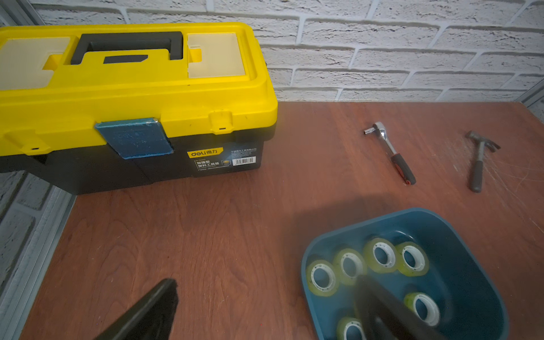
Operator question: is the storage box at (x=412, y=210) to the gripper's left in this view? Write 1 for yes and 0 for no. 0
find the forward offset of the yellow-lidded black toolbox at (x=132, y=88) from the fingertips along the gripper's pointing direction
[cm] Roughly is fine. 16 centimetres
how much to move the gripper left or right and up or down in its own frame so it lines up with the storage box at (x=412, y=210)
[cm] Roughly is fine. right by 22 centimetres, down by 9 centimetres
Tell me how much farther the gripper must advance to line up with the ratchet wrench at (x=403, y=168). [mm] 297 millimetres
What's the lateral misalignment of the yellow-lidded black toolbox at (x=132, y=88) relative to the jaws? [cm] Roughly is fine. left by 15 centimetres
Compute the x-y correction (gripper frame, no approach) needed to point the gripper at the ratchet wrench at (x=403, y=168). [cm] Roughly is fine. right by 28 centimetres, down by 8 centimetres
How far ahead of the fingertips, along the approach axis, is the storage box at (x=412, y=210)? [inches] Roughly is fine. 7 inches
